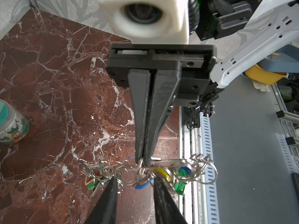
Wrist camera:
Measure the straight-line distance from the point at (195, 208) to the point at (71, 9). Answer in inches. Number only. Answer: 35.1
camera to the point at (71, 9) distance pls
Answer in inches. Number only. Answer: 22.2
How far is the point at (130, 151) to the point at (266, 7)? Answer in inches. Number only. Answer: 15.4
Along the viewing direction, how far away is the point at (266, 7)? Answer in inches. Number only. Answer: 7.5
What's the distance from my viewpoint to the point at (195, 208)? Answer in inches. Number only. Answer: 15.5
